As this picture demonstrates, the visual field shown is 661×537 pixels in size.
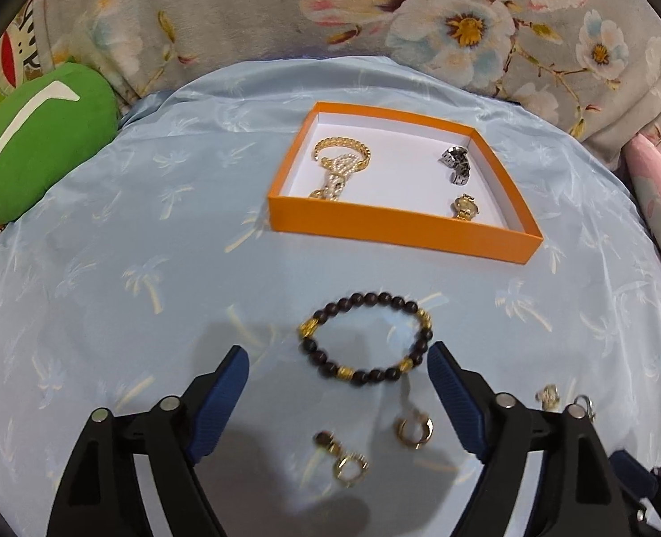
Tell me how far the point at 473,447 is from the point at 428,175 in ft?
0.818

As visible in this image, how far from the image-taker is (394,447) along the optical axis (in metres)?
0.107

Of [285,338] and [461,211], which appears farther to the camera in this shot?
[461,211]

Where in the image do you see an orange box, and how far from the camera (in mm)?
(394, 232), 181 mm

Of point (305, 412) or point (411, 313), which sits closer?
point (305, 412)

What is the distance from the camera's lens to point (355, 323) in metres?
0.151

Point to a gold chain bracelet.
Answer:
[341,165]

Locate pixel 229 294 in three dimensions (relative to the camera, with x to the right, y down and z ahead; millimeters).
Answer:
(-61, 16, 158)

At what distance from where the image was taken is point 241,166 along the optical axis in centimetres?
25.1

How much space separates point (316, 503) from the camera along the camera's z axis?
8.8cm

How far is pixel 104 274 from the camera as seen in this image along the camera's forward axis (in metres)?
0.159

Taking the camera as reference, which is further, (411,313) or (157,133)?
(157,133)

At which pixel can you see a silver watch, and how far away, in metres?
(457, 165), 0.257 metres

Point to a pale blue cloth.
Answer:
[113,249]

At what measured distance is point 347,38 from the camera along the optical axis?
1.033ft

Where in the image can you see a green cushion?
(38,134)

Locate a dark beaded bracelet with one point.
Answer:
[365,336]

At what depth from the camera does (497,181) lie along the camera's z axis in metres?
0.235

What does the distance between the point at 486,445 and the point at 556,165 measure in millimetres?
425

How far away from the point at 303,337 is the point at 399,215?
9.6 centimetres

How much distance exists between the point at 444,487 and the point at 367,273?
0.134 metres

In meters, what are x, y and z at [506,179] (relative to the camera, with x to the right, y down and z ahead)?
(0.173, -0.088, 0.219)

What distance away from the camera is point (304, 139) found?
253 mm
